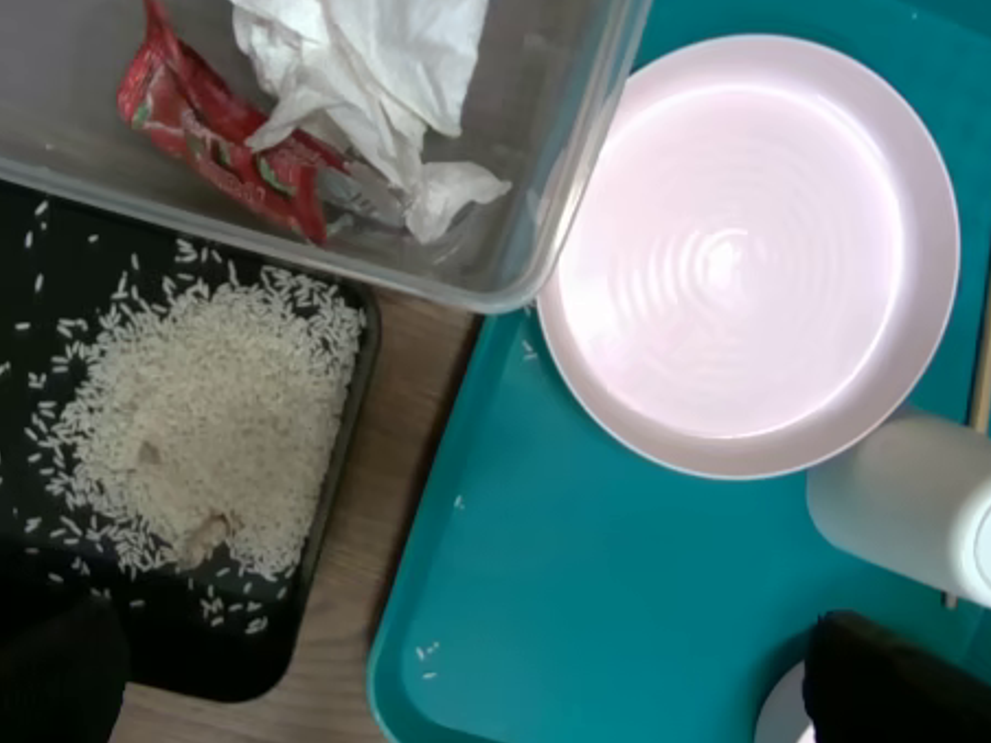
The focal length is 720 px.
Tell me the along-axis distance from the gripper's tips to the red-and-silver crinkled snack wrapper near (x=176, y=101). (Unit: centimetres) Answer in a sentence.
In the gripper's forward direction, the gap from the tips to the red-and-silver crinkled snack wrapper near (x=176, y=101) measures 20.1 centimetres.
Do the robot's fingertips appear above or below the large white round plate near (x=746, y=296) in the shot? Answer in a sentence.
The robot's fingertips appear below the large white round plate near (x=746, y=296) in the shot.
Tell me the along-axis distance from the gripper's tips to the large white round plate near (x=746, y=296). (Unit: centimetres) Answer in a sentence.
In the gripper's forward direction, the gap from the tips to the large white round plate near (x=746, y=296) measures 23.5 centimetres.
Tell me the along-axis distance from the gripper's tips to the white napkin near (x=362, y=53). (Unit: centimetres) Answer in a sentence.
In the gripper's forward direction, the gap from the tips to the white napkin near (x=362, y=53) measures 20.6 centimetres.
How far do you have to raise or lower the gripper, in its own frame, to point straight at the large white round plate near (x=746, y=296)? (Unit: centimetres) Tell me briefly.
Move 3.3 centimetres down.
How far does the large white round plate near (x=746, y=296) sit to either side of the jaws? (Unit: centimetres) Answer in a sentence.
To be in line with the large white round plate near (x=746, y=296), the fingertips should slide 12.5 centimetres to the right.
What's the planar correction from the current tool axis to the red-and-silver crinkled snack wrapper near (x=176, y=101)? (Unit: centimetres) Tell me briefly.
It's 10.5 centimetres to the left and 5.2 centimetres up.
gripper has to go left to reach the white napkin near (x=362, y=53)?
Yes
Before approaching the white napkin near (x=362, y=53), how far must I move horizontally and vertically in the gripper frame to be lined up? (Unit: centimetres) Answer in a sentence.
It's 3.8 centimetres to the left and 6.7 centimetres up in the gripper's frame.
